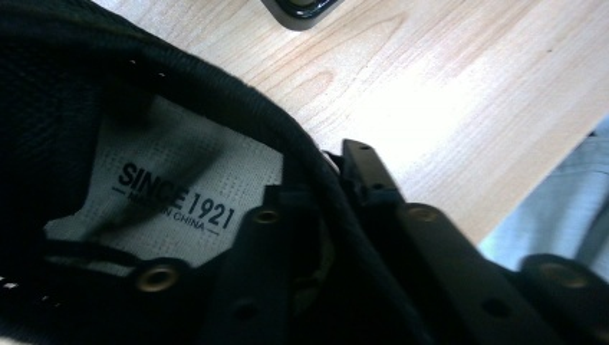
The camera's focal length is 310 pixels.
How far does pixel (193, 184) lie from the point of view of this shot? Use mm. 134 millimetres.
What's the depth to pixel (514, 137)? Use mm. 177 millimetres.
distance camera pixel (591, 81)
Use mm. 186 millimetres.
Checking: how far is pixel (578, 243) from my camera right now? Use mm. 221 millimetres.
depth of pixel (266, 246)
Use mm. 69 millimetres.
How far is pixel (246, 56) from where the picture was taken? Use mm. 142 millimetres.
